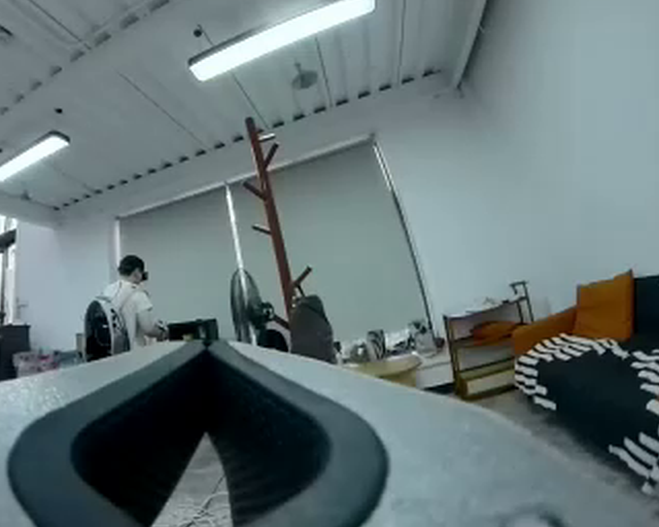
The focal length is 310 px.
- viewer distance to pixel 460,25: 7.4 feet
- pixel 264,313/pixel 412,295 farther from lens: pixel 412,295
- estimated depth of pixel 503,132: 8.9 feet
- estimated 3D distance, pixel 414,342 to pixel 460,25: 9.0 feet
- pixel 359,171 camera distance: 10.9 feet
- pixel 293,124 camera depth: 10.4 feet
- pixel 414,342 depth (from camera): 9.8 feet
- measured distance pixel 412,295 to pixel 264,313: 4.9 feet
